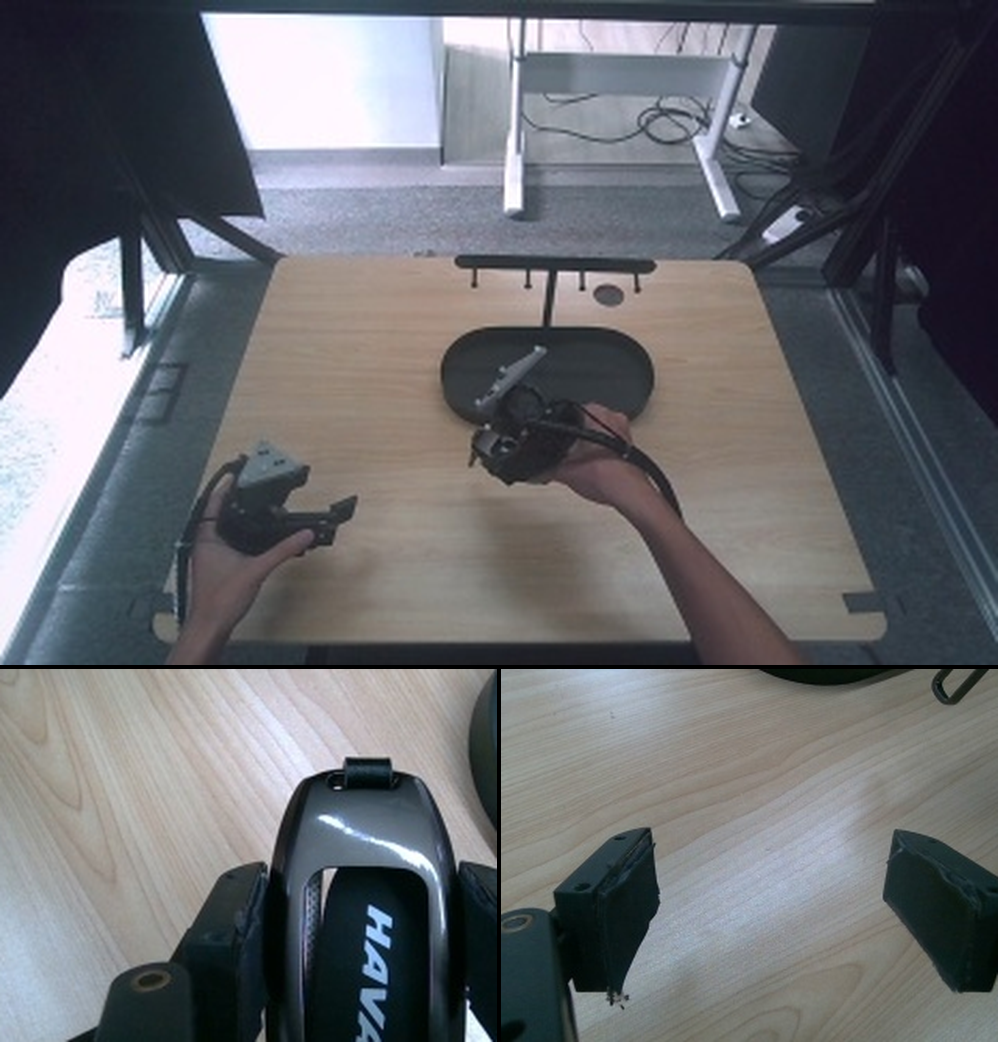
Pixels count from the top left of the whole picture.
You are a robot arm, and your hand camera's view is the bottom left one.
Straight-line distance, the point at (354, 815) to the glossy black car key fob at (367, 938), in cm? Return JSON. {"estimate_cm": 2.5}
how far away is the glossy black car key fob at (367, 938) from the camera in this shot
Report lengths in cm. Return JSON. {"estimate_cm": 8.3}
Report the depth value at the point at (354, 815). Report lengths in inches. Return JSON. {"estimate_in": 3.6}
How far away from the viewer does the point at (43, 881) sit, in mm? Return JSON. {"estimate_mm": 227}
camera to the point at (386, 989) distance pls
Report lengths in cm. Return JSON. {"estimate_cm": 8.1}
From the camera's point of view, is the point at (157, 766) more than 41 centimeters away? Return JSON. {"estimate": false}
